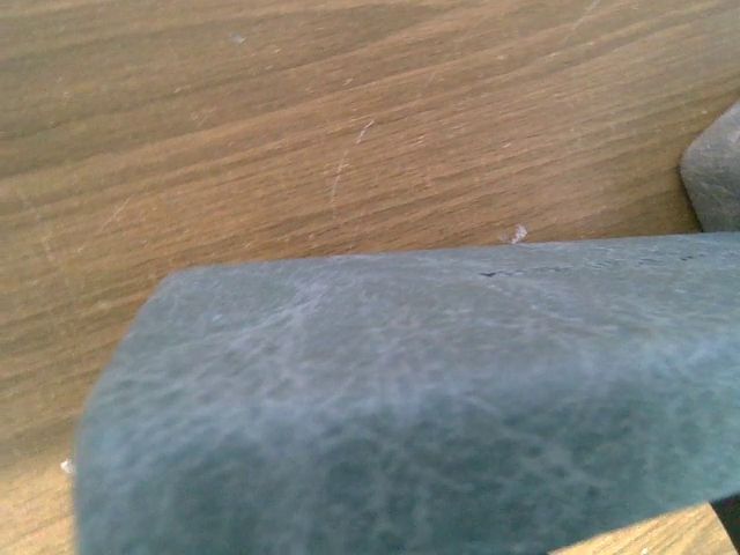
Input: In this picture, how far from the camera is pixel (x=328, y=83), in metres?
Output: About 0.107 m from the camera.
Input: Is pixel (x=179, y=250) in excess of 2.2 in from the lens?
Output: yes
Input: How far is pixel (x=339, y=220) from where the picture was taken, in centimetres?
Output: 11.2 cm or so.
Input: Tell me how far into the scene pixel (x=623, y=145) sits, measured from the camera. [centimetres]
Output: Pixel (x=623, y=145) sits about 13.5 cm away.
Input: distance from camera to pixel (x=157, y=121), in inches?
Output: Looks like 3.8 in.
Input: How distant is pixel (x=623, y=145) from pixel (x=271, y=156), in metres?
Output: About 0.104 m apart.
